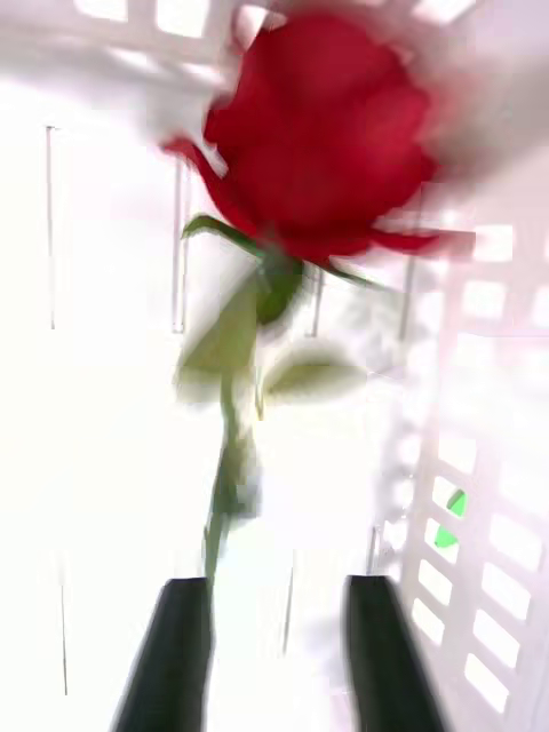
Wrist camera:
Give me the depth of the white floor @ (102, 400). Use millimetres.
roughly 184 mm
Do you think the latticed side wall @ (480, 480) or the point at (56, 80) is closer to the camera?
the point at (56, 80)
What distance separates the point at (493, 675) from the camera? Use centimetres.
roughly 20 cm
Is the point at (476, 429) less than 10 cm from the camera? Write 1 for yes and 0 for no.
0
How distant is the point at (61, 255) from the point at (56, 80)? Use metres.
roughly 0.06 m
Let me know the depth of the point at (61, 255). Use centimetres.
roughly 17 cm
